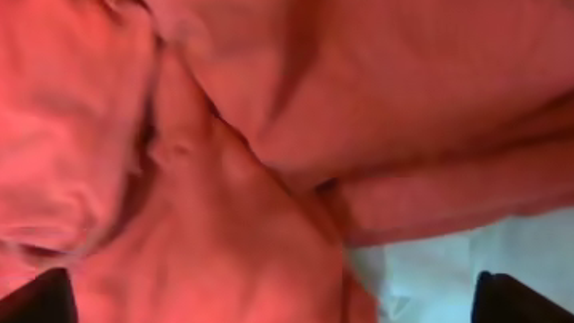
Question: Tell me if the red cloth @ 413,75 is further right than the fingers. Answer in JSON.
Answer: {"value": true}

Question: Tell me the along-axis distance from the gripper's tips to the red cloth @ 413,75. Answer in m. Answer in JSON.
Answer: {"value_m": 0.045}

